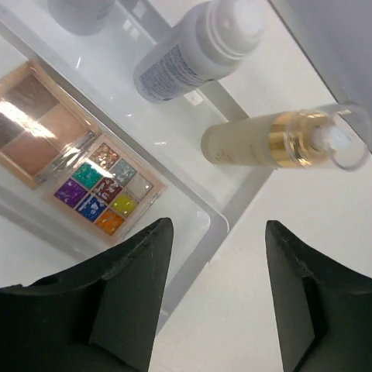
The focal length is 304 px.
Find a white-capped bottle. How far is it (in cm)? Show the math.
Position in the image: (199, 51)
Opposite edges: (175, 25), (227, 75)
Size in the image = √((227 − 175)² + (75 − 25)²) = 72 px
True size ≈ 4.3 cm
Distance = focal length × true size ÷ size in the image = 304 × 4.3 ÷ 72 = 18.2 cm
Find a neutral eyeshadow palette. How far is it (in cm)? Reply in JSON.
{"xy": [32, 127], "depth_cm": 21.6}
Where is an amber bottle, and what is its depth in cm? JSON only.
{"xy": [283, 139], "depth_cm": 20.6}
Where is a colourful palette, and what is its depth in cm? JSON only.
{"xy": [102, 190], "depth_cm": 24.6}
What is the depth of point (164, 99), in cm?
26.3
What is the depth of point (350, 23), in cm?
34.7
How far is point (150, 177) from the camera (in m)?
0.267
